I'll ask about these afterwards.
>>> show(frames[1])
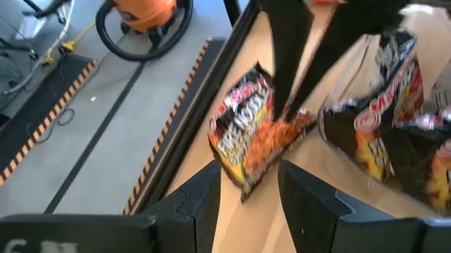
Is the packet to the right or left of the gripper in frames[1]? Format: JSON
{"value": "right"}
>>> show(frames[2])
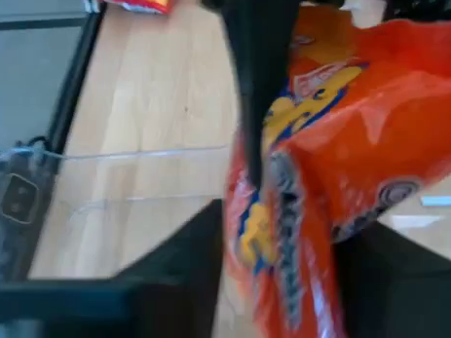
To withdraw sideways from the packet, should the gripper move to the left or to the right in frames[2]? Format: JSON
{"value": "right"}
